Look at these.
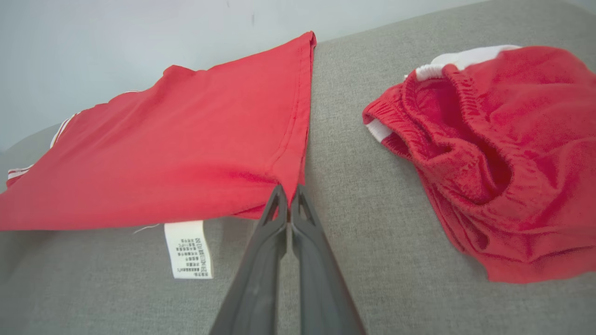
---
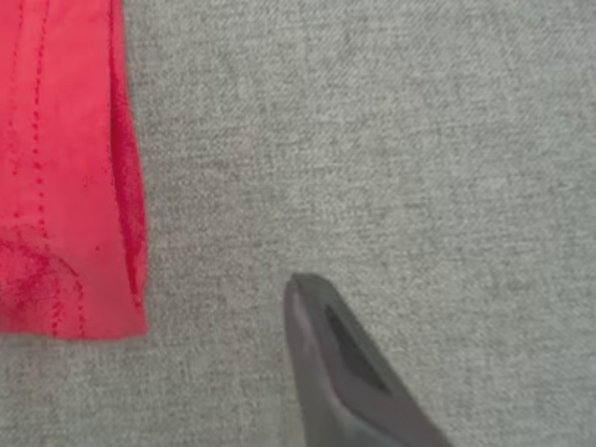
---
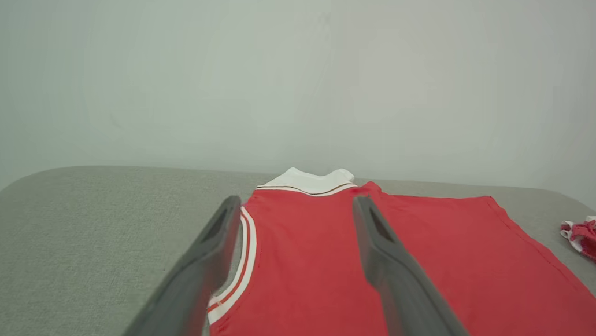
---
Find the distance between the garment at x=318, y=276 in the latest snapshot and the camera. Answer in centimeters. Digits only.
27.6

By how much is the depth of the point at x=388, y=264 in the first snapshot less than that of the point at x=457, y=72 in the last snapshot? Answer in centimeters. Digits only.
45.6

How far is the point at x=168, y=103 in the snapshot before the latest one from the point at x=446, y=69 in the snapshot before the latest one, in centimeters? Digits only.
5.3

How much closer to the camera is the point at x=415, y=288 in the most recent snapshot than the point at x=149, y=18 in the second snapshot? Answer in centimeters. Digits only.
7.0

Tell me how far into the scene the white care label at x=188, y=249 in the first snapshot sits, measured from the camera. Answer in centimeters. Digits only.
11.6

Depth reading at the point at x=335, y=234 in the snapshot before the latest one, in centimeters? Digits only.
13.4

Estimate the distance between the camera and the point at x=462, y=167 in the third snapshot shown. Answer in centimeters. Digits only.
70.4

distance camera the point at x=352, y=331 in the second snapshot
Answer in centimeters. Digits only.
9.8

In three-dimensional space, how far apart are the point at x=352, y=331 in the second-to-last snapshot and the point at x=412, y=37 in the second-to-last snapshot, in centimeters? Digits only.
7.0

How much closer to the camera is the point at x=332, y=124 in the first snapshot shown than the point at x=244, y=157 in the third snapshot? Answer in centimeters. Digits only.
41.1

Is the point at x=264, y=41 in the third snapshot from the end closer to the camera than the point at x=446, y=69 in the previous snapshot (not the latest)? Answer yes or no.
No.

